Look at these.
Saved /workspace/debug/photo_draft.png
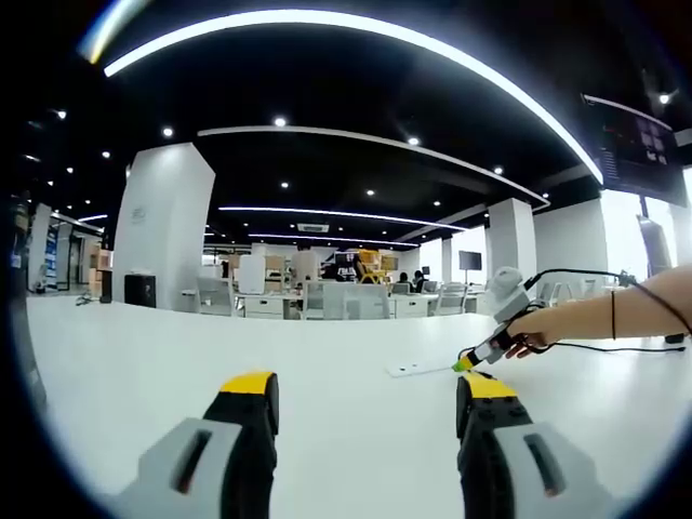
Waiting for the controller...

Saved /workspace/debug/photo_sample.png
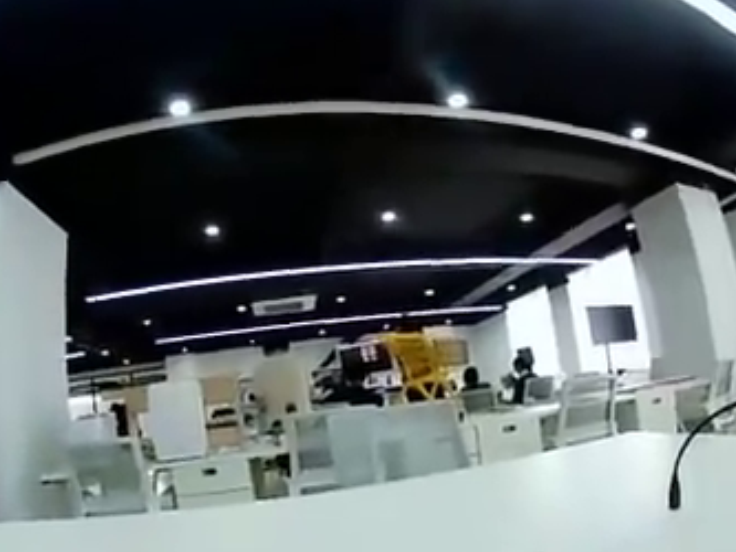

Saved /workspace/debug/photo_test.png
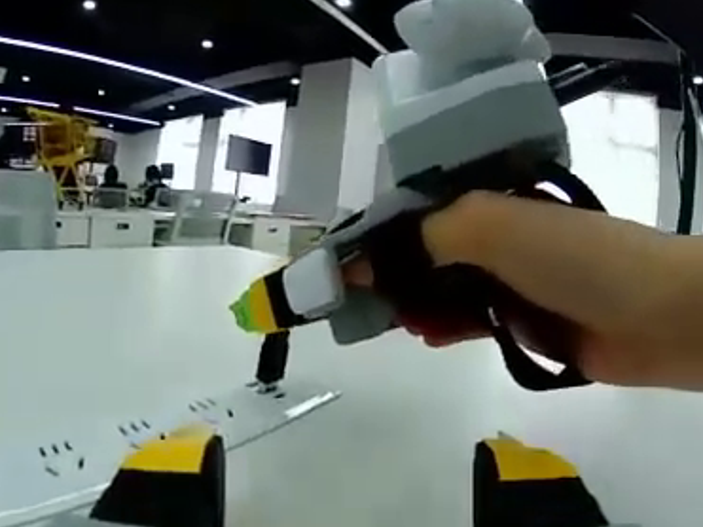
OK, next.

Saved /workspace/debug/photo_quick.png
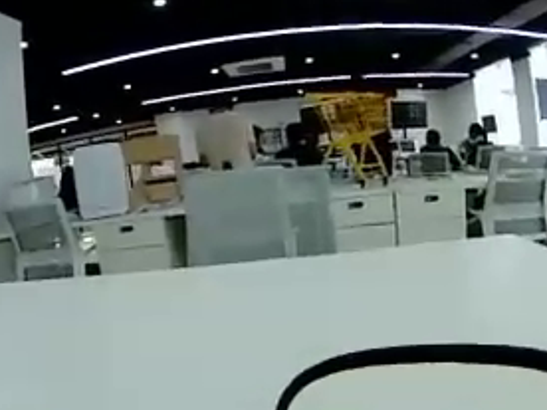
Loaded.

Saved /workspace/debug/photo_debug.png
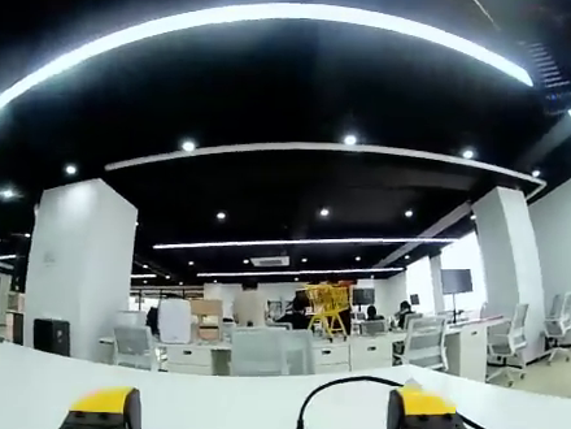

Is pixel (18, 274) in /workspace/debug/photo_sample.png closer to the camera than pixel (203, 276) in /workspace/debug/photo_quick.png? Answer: Nope.
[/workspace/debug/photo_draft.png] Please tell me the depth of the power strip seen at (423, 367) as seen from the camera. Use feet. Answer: 1.4 ft.
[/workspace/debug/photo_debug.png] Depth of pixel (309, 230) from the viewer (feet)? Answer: 17.5 ft.
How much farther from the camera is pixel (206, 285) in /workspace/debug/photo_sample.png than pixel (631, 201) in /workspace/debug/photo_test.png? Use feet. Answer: 5.0 ft.
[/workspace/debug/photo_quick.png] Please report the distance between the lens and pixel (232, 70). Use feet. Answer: 16.8 ft.
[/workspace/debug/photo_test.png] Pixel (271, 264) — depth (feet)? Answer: 2.4 ft.
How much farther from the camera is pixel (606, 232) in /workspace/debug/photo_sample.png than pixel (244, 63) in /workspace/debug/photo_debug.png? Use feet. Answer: 11.1 ft.
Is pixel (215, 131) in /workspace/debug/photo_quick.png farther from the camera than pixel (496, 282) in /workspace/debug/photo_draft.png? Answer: Yep.
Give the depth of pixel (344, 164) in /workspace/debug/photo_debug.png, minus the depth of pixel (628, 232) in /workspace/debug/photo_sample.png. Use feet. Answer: -6.1 ft.
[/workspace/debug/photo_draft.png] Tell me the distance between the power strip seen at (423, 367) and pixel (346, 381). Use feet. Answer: 0.5 ft.
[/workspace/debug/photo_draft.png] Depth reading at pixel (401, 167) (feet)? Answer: 11.5 ft.
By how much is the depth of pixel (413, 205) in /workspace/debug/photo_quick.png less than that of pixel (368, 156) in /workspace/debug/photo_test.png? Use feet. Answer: 7.3 ft.
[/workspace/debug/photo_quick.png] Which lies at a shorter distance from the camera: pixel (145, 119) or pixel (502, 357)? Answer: Pixel (502, 357).
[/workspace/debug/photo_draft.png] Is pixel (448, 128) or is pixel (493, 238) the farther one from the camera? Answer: Pixel (493, 238).
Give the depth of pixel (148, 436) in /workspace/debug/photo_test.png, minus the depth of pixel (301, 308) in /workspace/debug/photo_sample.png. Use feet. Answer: -17.1 ft.
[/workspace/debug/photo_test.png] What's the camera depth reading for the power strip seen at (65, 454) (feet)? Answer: 0.4 ft.
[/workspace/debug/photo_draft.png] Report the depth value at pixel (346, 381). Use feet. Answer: 1.2 ft.
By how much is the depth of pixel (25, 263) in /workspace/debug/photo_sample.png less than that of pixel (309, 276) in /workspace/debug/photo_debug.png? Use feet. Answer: 10.4 ft.
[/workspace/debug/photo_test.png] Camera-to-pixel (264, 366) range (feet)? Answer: 0.7 ft.
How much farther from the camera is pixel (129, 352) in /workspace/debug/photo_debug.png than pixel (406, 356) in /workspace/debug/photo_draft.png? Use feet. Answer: 4.9 ft.
